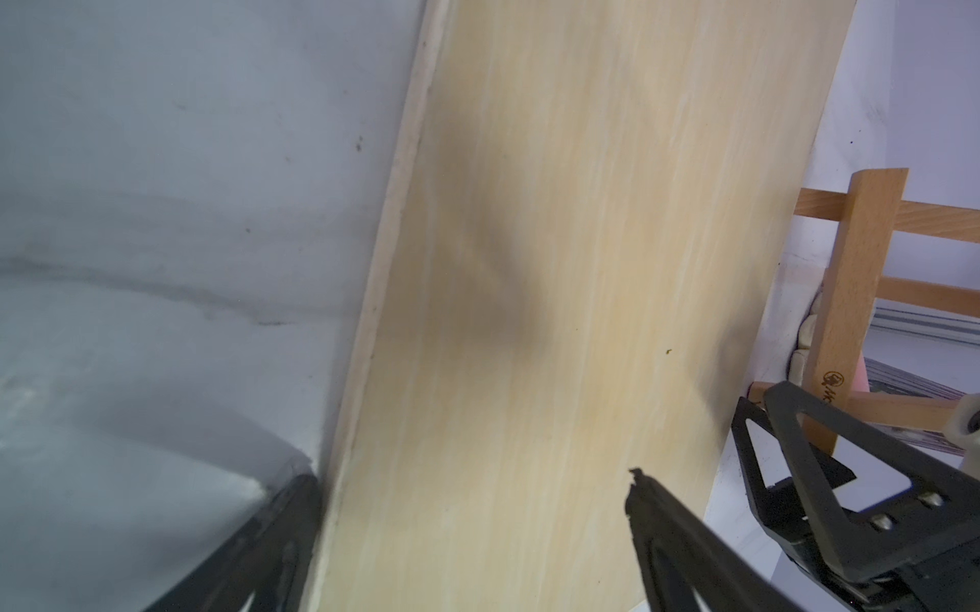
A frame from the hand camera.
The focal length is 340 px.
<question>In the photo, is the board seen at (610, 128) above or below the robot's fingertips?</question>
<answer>Above.</answer>
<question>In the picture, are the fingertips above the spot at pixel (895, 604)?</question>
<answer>Yes.</answer>
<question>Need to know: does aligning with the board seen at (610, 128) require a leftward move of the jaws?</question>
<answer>no</answer>
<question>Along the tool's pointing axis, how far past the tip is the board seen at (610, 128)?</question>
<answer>About 7.5 centimeters.</answer>
